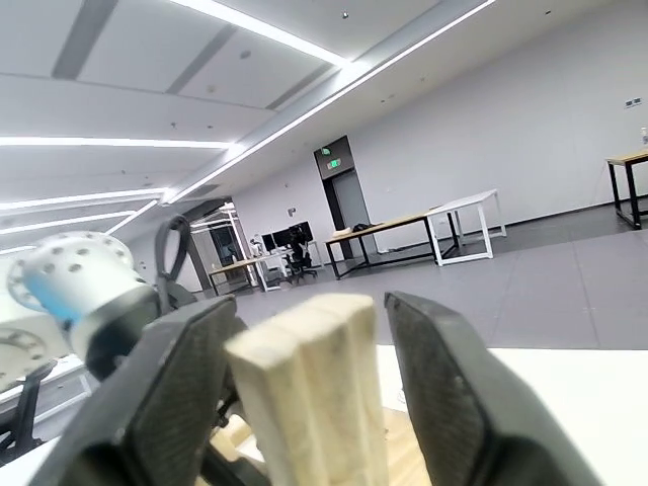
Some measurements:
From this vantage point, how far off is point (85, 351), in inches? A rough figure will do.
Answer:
8 inches
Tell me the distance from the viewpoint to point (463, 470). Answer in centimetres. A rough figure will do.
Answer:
6 centimetres
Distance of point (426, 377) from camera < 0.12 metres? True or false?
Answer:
True
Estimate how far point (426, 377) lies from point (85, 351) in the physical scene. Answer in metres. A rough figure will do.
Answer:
0.22 metres
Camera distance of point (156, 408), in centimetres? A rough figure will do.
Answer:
6 centimetres
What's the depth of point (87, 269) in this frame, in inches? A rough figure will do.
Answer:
8 inches
